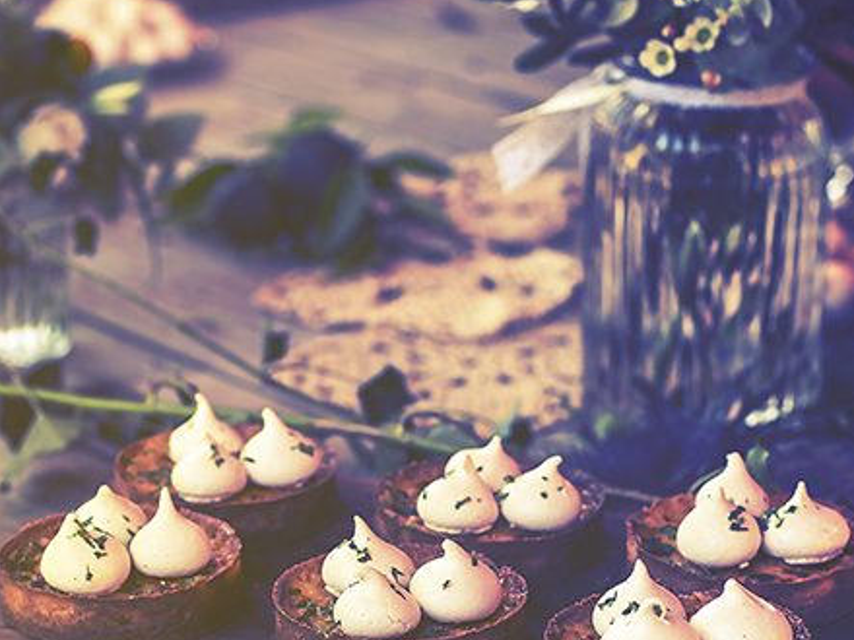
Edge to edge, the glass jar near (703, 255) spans 9 cm.
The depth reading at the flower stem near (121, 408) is 125 cm.
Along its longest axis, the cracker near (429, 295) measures 14 cm.
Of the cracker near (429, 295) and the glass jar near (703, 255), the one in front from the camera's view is the glass jar.
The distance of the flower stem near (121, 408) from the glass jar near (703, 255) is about 24 cm.
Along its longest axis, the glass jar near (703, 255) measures 13 cm.
